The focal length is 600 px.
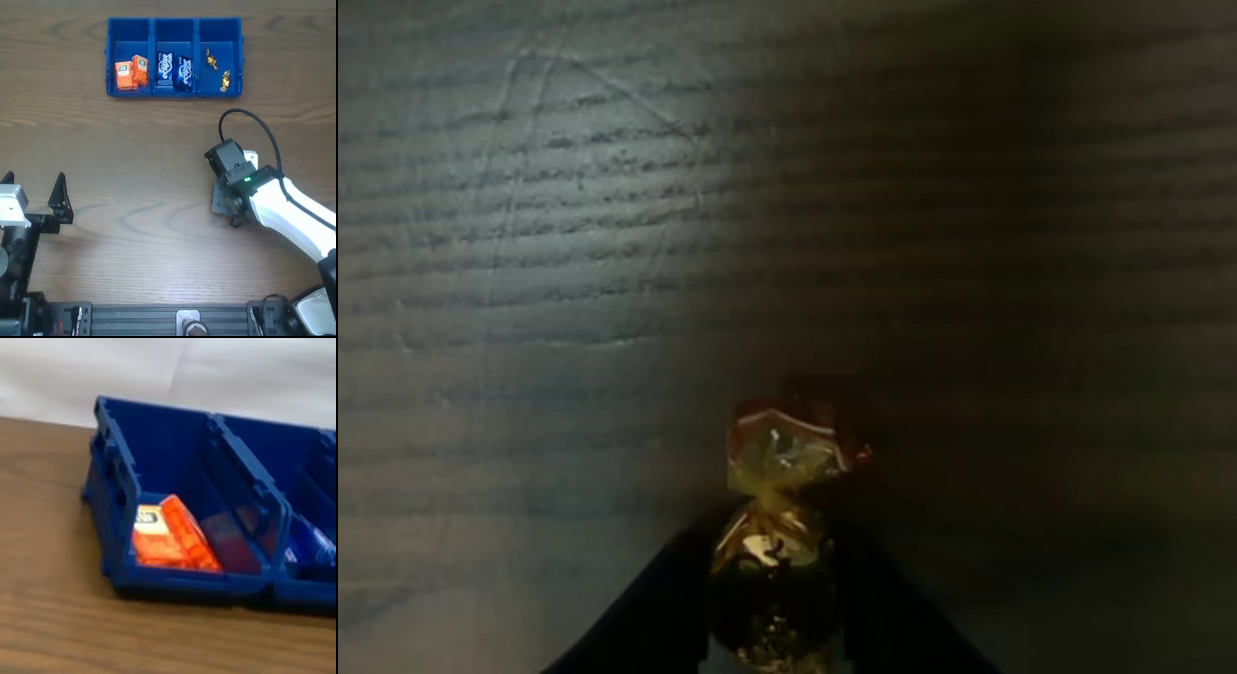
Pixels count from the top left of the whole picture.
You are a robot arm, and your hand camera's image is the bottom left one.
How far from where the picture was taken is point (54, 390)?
583 millimetres

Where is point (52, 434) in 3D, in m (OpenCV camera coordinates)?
(-0.116, -0.072, 0.592)

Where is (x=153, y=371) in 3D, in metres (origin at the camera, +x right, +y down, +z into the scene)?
(-0.016, -0.131, 0.600)

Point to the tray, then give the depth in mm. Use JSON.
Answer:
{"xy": [316, 487], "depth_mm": 528}

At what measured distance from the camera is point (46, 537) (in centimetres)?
43.7

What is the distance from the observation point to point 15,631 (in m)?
0.34

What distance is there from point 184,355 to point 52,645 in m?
0.35

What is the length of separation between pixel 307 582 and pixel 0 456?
0.905 feet

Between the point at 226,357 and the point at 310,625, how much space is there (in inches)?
11.24

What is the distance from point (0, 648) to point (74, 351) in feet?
1.09

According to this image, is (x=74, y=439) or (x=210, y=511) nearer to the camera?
(x=210, y=511)

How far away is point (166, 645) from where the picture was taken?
377 millimetres

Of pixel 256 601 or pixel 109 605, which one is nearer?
pixel 109 605

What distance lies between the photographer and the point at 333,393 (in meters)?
0.67

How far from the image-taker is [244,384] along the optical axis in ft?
2.08

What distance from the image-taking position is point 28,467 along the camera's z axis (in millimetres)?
522

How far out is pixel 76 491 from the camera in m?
0.51

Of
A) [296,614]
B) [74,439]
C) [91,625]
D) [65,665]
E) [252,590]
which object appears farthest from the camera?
[74,439]
